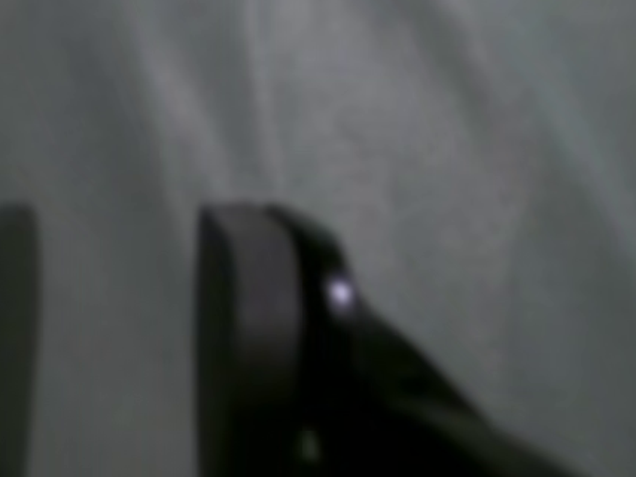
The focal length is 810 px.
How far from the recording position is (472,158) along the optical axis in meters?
0.24

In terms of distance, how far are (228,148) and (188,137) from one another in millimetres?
12

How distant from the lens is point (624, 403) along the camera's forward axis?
0.23 metres

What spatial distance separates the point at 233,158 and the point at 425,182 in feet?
0.17

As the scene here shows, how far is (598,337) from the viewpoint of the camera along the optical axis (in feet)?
0.77

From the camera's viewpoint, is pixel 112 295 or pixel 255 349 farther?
pixel 112 295

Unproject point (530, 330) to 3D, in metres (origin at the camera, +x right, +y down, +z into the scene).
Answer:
(0.054, 0.025, 0.232)

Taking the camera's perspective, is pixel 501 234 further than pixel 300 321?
Yes

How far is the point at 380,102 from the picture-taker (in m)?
0.24

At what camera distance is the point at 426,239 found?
0.23 m

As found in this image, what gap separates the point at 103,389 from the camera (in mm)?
204

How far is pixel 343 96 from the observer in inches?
9.54

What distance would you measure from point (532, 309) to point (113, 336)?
112 mm

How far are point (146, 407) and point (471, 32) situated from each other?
14.4 centimetres

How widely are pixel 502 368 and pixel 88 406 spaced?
0.11 m

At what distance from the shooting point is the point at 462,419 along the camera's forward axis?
0.08 meters

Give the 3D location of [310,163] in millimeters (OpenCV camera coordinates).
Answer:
(-3, -21, 234)

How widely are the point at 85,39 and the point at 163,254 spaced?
0.07 metres

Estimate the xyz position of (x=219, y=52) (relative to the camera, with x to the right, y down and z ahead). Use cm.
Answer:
(-2.9, -5.3, 24.0)

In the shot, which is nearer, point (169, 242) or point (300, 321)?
point (300, 321)

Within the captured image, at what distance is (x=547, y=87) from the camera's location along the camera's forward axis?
25.5cm
